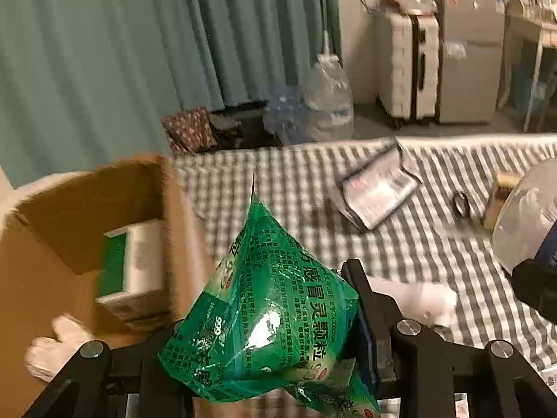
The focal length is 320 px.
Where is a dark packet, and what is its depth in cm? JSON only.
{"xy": [375, 190], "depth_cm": 38.6}
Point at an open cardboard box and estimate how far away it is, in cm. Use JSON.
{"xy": [63, 247], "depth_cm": 31.8}
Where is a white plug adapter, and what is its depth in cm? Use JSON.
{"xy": [422, 296], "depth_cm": 26.8}
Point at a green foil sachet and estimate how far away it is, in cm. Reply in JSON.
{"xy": [266, 299], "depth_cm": 7.5}
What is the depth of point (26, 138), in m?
0.623
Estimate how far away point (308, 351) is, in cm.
7.2
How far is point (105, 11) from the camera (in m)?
0.892
